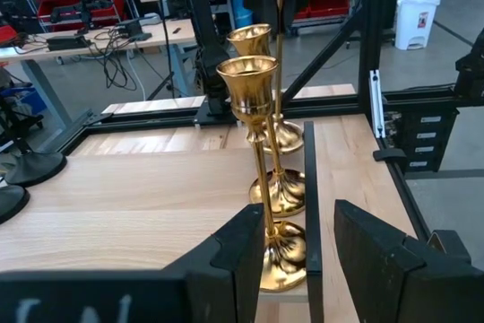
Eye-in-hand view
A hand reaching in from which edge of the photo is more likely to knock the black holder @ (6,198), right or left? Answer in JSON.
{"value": "left"}
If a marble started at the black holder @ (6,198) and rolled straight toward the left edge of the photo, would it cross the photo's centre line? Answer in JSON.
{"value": "no"}
